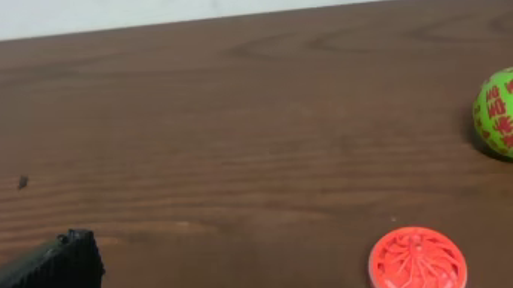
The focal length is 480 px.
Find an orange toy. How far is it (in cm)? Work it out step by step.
Position in the image: (417, 262)
Endpoints: (370, 278), (466, 278)
Span in pixels = 466 - 370 = 96 px
Physical span ≈ 5.0 cm
Depth = focal length * physical span / span in pixels = 480 * 5.0 / 96 = 25.0 cm
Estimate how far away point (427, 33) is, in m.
0.539
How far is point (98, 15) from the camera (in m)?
0.583
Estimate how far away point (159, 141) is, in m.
0.403
